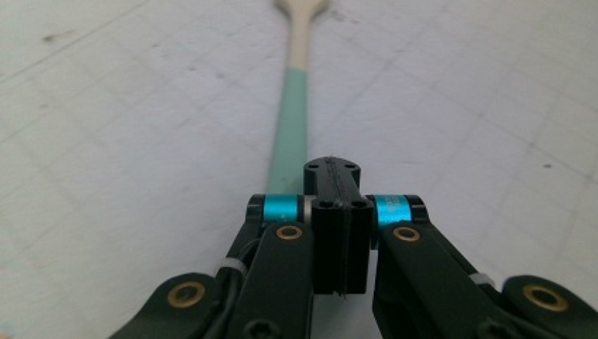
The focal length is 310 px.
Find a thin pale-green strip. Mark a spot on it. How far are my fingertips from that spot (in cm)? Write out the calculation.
Where the fingertips would meet: at (325, 189), depth ≈ 11.4 cm
Thin pale-green strip: at (289, 153), depth ≈ 12.4 cm
Forward = object depth − fingertip depth = 12.4 − 11.4 = 1.0 cm
Right of the fingertips ≈ -1.3 cm
Down from the fingertips ≈ -1.4 cm
Straight-line distance = √(forward² + right² + down²) = √(1.0² + (-1.3)² + (-1.4)²) = 2.2 cm
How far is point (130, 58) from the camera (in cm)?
14.6
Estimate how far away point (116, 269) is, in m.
0.10
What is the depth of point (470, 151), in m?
0.13
